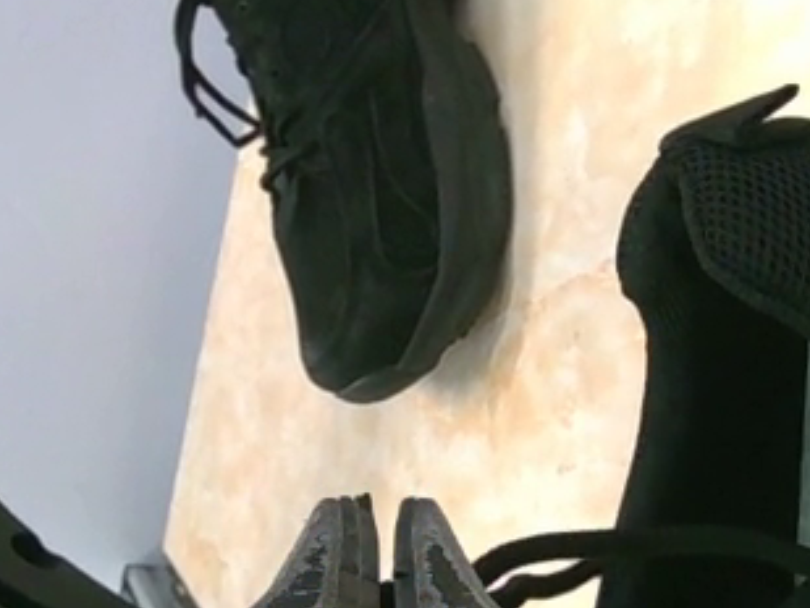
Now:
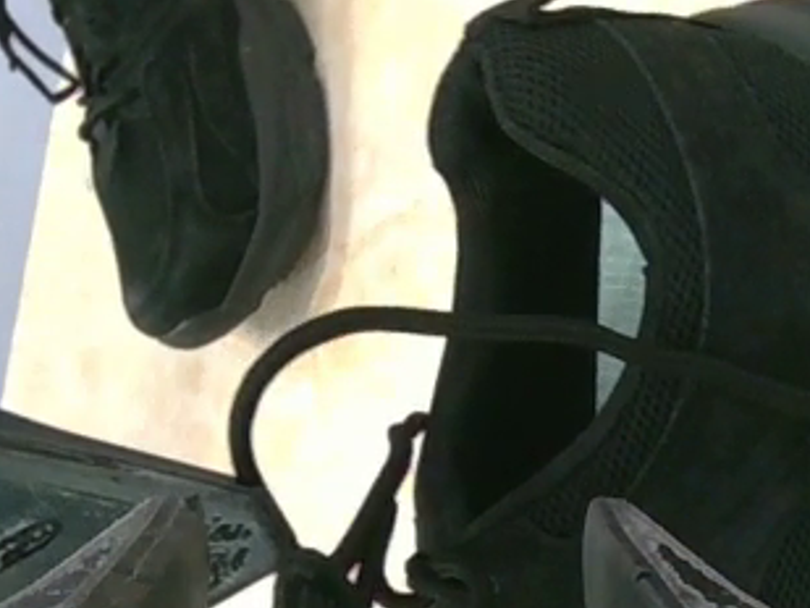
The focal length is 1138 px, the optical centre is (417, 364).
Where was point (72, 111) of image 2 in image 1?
[254, 158]
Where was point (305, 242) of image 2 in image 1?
[486, 298]
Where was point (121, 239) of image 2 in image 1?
[300, 296]
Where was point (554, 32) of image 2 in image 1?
[764, 156]
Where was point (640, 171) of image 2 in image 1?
out of view
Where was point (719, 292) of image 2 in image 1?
out of view
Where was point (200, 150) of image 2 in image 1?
[380, 205]
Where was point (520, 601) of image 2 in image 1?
out of view
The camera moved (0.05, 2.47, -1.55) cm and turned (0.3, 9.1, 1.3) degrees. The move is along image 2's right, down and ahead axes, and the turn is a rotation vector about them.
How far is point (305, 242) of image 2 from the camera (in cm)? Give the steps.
Same point in image 1: (486, 298)
Lens distortion: small
Without the rotation = (486, 298) rotated by (-0.3, -9.1, -1.3) degrees = (303, 304)
Shift in y = 304 - 242 = 62 px
Pixels from centre = 304 - 364 = -60 px
Depth = (focal length × move down - pixels from centre × move ahead) / shift = (1138 × 2.47 - (-60) × (-1.55)) / 62 = (2810.86 - 93) / 62 = 2717.86 / 62 = 43.8 cm
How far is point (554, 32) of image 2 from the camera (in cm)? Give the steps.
Same point in image 1: (764, 156)
Lens distortion: small
Without the rotation = (764, 156) rotated by (-0.3, -9.1, -1.3) degrees = (569, 164)
Shift in y = 164 - 32 = 132 px
Pixels from centre = 164 - 364 = -200 px
Depth = (focal length × move down - pixels from centre × move ahead) / shift = (1138 × 2.47 - (-200) × (-1.55)) / 132 = (2810.86 - 310) / 132 = 2500.86 / 132 = 18.9 cm
